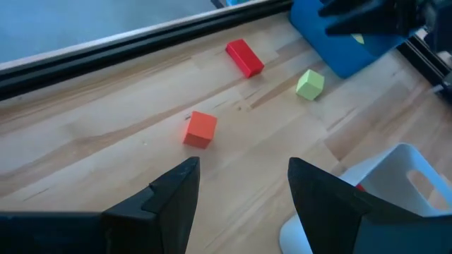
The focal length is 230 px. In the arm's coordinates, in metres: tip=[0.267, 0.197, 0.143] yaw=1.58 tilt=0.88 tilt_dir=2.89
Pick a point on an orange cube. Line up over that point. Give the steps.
Orange cube: pixel (202, 130)
Going straight down, the gripper lands at: (192, 214)
Error right in the image: about -0.002 m
Error up in the image: about 0.085 m
Image right, in the arm's axes = (cos(yaw), sin(yaw)) = (cos(1.58), sin(1.58)) = (-0.009, 1.000)
Image up, in the arm's axes = (-sin(yaw), cos(yaw)) = (-1.000, -0.009)
Move = error right * image right + error up * image up = -0.002 * (-0.009, 1.000) + 0.085 * (-1.000, -0.009) = (-0.085, -0.003) m
New position = tip + move = (0.267, 0.197) + (-0.085, -0.003) = (0.182, 0.194) m
Length of the move = sqrt((-0.085)^2 + (-0.003)^2) = 0.085 m
Lined up to begin with (within 0.02 m)? 0.085 >= 0.02, so no
